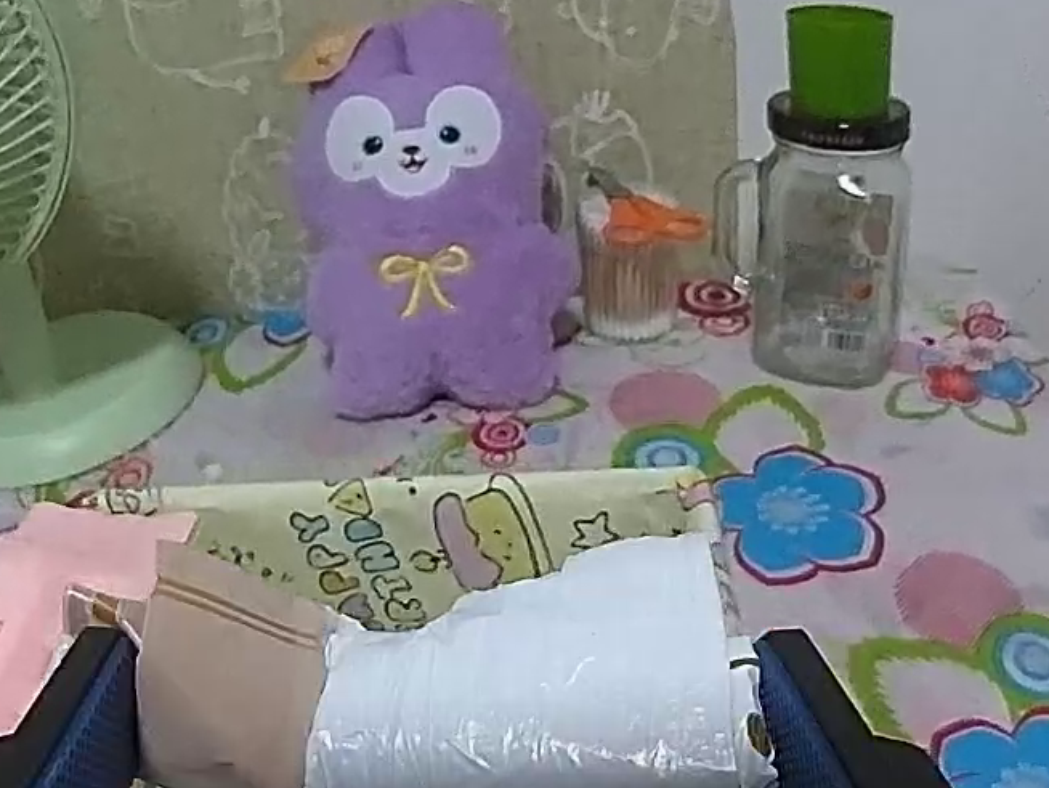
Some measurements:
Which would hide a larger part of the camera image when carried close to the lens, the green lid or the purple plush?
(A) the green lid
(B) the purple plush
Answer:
B
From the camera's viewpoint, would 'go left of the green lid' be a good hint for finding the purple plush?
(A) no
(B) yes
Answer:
B
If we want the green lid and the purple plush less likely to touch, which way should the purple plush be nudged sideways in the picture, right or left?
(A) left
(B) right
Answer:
A
